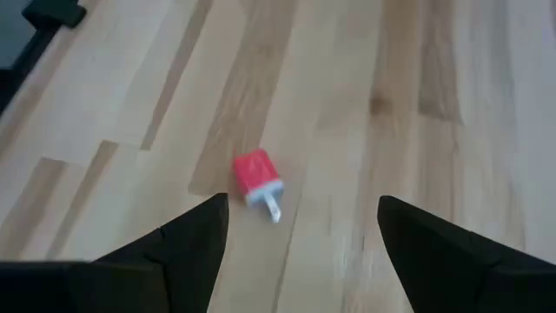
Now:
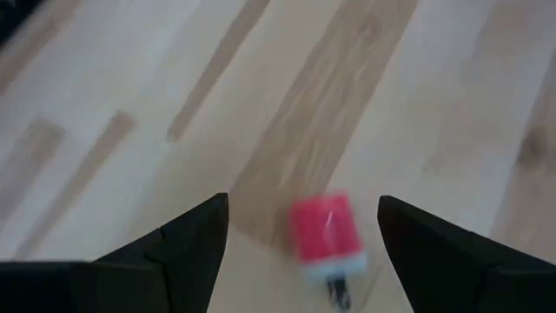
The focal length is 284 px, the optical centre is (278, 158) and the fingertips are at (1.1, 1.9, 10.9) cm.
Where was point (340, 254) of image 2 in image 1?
[264, 183]
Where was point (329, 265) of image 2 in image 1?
[259, 191]
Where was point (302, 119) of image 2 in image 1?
[233, 114]
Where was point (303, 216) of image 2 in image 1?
[239, 169]
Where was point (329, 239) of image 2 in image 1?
[257, 176]
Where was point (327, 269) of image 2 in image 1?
[258, 194]
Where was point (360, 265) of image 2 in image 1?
[279, 187]
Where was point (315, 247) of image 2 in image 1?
[249, 183]
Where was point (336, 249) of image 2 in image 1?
[262, 181]
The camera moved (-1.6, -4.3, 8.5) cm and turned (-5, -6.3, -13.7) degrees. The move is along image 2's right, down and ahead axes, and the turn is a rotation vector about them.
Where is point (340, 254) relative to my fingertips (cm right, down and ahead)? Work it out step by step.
Match in image 1: (264, 183)
Lens distortion: small
Without the rotation = (264, 183) rotated by (5, 6.3, 13.7) degrees = (292, 158)
Shift in y = 158 − 254 = -96 px
Pixels from centre = 158 − 158 = 0 px
Depth = (focal length × move down − pixels from centre × move ahead) / shift = (284 × (-4.3) − 0 × 8.5) / (-96) = (-1221.2 − 0) / (-96) = -1221.2 / (-96) = 12.7 cm
Right of the camera = (x − centre x) × depth / focal length = (340 − 278) × 12.7 / 284 = 2.8 cm
Down from the camera = (y − centre y) × depth / focal length = (254 − 158) × 12.7 / 284 = 4.3 cm
Offset = (right, down, depth) − fingertips = (2.8, 4.3, 12.7) − (1.1, 1.9, 10.9) = (1.7, 2.4, 1.8) cm
Between the fingers? no
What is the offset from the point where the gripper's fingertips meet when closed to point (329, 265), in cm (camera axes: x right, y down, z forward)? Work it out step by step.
Match in image 1: (259, 191)
Lens distortion: small
Without the rotation = (259, 191) rotated by (5, 6.3, 13.7) degrees = (286, 165)
Shift in y = 165 − 265 = -100 px
Pixels from centre = 165 − 158 = 7 px
Depth = (focal length × move down − pixels from centre × move ahead) / shift = (284 × (-4.3) − 7 × 8.5) / (-100) = (-1221.2 − 59.5) / (-100) = -1280.7 / (-100) = 12.8 cm
Right of the camera = (x − centre x) × depth / focal length = (329 − 278) × 12.8 / 284 = 2.3 cm
Down from the camera = (y − centre y) × depth / focal length = (265 − 158) × 12.8 / 284 = 4.8 cm
Offset = (right, down, depth) − fingertips = (2.3, 4.8, 12.8) − (1.1, 1.9, 10.9) = (1.2, 2.9, 1.9) cm
Between the fingers? no
